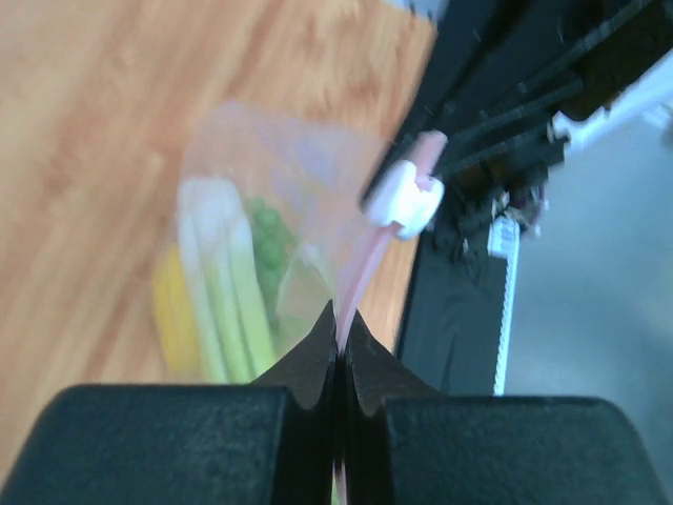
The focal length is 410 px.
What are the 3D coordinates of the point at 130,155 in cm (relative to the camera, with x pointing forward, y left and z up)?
(40.8, 21.3, 10.1)

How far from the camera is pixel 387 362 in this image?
0.293 ft

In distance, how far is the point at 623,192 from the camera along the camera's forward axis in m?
0.603

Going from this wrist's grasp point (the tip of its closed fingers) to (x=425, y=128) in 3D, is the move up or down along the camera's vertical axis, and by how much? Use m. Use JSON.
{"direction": "up", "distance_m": 0.057}

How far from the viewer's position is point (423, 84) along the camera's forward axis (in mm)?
114

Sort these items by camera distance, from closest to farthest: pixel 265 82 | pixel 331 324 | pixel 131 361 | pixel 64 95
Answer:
pixel 331 324, pixel 131 361, pixel 64 95, pixel 265 82

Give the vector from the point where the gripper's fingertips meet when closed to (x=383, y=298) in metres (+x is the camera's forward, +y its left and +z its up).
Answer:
(0.301, -0.045, -0.026)

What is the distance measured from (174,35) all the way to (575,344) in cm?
59.9

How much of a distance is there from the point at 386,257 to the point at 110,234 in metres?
0.280

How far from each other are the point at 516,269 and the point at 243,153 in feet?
1.162

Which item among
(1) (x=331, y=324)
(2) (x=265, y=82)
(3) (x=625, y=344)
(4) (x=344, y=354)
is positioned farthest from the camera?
(3) (x=625, y=344)

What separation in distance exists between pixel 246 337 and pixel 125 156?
223mm

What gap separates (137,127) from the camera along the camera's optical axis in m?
0.417

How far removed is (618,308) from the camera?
1.778 ft

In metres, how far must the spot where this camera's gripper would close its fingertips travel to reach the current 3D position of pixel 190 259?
0.265

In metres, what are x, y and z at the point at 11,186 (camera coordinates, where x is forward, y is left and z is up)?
(0.368, 0.302, 0.063)

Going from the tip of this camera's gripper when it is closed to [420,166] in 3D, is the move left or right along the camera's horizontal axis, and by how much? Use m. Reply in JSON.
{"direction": "right", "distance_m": 0.023}

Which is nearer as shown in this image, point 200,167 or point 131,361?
point 131,361

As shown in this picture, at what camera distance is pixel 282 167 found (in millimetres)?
448

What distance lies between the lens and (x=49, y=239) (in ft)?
1.205

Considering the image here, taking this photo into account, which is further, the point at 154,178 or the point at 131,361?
the point at 154,178

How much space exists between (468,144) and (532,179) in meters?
0.314

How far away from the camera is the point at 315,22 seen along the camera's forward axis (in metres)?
0.520

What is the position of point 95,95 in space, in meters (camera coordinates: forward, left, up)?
(0.412, 0.252, 0.163)

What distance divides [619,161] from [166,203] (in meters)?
0.641

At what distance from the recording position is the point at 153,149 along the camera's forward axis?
0.416 m

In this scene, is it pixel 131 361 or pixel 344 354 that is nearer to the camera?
pixel 344 354
